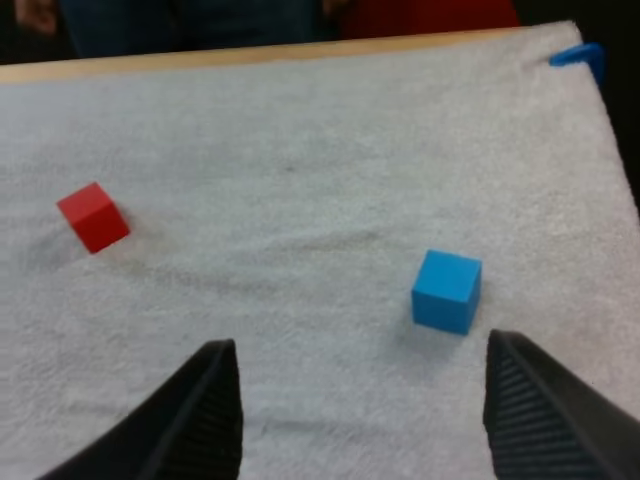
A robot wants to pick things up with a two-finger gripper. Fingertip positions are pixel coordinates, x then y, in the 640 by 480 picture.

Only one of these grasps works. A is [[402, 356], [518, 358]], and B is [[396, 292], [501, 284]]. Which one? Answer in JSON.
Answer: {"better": "B", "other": "misses"}

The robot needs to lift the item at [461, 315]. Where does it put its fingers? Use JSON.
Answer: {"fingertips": [[406, 290], [489, 311]]}

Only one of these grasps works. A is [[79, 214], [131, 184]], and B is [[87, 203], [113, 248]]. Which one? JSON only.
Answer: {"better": "B", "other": "finger_hits_object"}

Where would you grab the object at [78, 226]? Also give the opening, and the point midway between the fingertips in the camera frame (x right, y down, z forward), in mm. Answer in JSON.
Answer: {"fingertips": [[66, 243], [128, 209]], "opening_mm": 61, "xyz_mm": [-208, -21, 557]}

